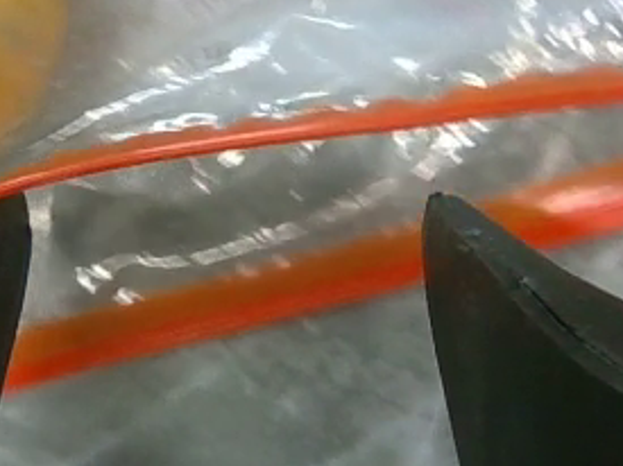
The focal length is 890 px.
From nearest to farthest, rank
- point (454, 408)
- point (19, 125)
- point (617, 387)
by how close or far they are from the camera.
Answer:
point (617, 387) < point (454, 408) < point (19, 125)

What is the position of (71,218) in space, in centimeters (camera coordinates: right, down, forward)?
(-4.5, -0.3, 16.6)

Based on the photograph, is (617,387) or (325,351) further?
(325,351)

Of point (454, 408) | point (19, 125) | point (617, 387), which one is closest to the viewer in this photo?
point (617, 387)

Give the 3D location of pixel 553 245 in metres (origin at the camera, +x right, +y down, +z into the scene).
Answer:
(0.045, 0.002, 0.169)

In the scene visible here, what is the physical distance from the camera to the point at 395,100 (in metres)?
0.165

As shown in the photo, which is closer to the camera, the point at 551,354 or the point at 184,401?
the point at 551,354

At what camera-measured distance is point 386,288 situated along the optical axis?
170 mm

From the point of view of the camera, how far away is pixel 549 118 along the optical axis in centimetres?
16.7

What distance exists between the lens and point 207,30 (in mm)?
163

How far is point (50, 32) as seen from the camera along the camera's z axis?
147 mm

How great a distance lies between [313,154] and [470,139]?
0.029m

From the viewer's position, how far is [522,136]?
0.167 m

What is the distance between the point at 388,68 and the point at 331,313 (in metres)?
0.047

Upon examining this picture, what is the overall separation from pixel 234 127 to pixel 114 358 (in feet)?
0.161

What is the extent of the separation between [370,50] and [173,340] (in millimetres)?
65

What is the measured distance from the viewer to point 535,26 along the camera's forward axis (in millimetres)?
164

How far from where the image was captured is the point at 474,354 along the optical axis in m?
0.122

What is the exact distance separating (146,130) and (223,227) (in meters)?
0.023

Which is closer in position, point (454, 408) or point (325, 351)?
point (454, 408)

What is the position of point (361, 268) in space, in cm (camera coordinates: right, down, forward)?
(0.9, 0.6, 16.9)

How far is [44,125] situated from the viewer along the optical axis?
16.4 centimetres

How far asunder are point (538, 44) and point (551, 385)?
0.298ft
